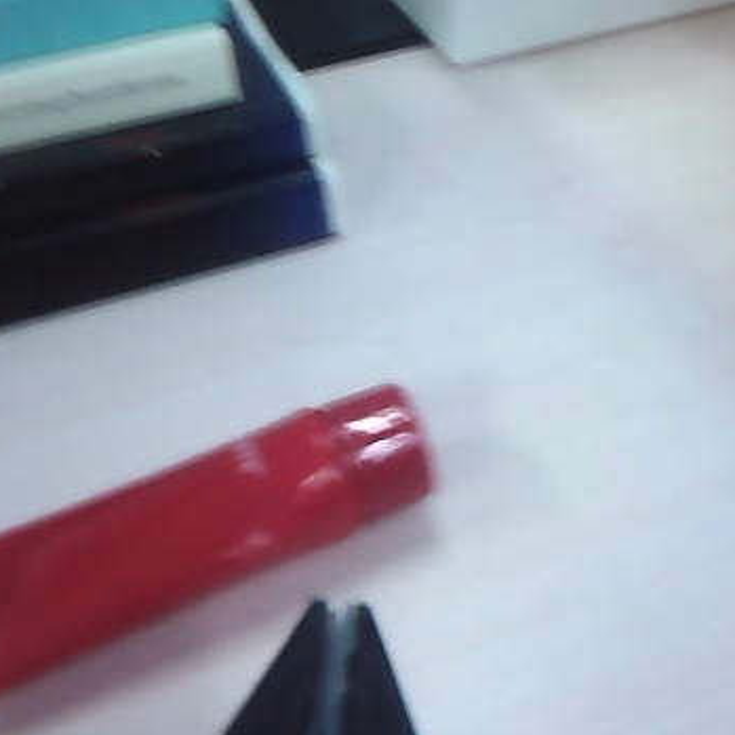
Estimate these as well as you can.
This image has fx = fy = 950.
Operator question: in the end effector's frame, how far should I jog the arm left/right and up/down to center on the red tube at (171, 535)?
5.3 centimetres to the left and 9.1 centimetres down
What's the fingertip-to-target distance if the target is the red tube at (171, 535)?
14.4 centimetres
